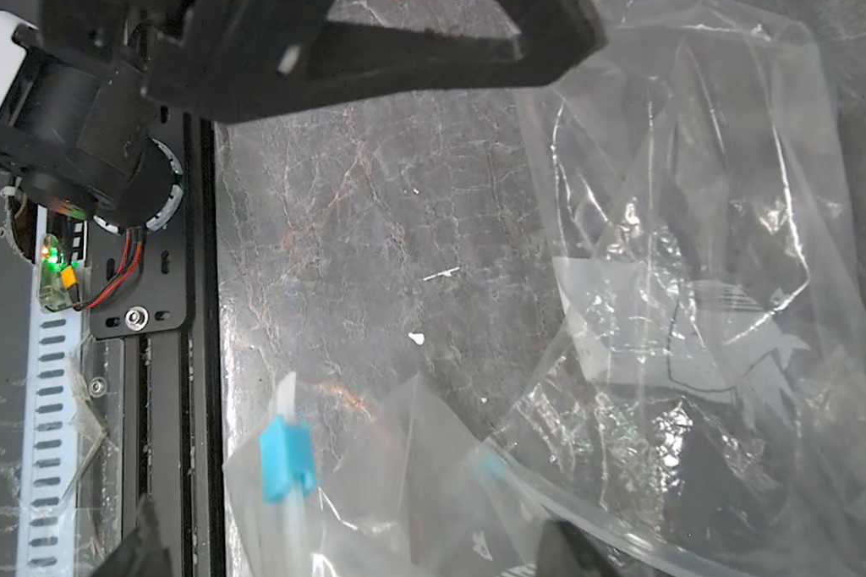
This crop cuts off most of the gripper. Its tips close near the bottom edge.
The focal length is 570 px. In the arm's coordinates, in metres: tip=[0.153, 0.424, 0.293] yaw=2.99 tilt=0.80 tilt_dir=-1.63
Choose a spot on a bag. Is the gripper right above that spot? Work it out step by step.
Bag: at (705, 428)
Spot straight below the gripper: (396, 466)
Offset right in the picture: about 0.190 m
Offset up in the picture: about 0.022 m
Picture right, in the arm's axes = (cos(yaw), sin(yaw)) = (cos(2.99), sin(2.99)) = (-0.989, 0.151)
Picture up, in the arm's axes = (-sin(yaw), cos(yaw)) = (-0.151, -0.989)
Move = offset right * picture right + offset up * picture up = 0.190 * (-0.989, 0.151) + 0.022 * (-0.151, -0.989) = (-0.191, 0.007) m
New position = tip + move = (0.153, 0.424) + (-0.191, 0.007) = (-0.038, 0.431) m
Distance to move = sqrt((-0.191)^2 + 0.007^2) = 0.191 m
Lined up (within 0.02 m)? 0.191 >= 0.02, so no
